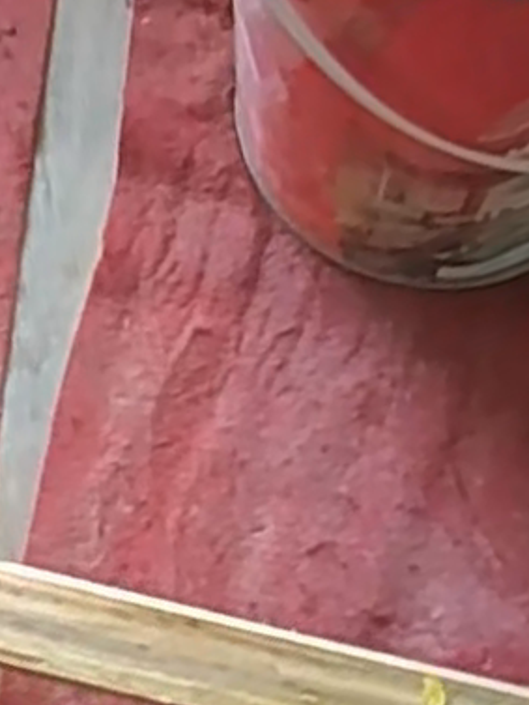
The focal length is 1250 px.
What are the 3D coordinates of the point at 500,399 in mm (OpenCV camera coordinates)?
(98, 19, 520)

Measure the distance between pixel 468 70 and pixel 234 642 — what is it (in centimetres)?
17.8

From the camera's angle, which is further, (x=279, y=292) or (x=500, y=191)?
(x=279, y=292)

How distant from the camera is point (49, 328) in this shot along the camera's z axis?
527mm

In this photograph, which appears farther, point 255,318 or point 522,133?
point 255,318

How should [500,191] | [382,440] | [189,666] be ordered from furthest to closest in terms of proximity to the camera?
1. [382,440]
2. [500,191]
3. [189,666]

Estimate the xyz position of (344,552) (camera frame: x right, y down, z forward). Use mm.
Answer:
(32, 77, 501)

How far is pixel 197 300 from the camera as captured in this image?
531 mm

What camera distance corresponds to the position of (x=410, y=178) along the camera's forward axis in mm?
429

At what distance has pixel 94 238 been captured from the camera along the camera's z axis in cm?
53.4

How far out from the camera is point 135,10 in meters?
0.568

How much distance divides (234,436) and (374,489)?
0.197 ft

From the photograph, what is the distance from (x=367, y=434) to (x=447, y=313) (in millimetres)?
63

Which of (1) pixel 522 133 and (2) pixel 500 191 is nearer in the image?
(1) pixel 522 133

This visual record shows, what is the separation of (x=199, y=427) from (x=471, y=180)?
16.4 cm

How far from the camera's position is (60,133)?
0.549 m

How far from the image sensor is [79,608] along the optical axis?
1.222 feet

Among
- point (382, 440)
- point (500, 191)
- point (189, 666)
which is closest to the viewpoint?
point (189, 666)

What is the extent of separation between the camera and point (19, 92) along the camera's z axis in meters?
0.554

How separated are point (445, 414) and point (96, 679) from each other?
0.203 meters

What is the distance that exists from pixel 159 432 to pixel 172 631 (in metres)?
0.151

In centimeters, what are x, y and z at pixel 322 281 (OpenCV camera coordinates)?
(2.5, -3.0, 53.3)

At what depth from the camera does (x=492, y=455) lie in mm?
515
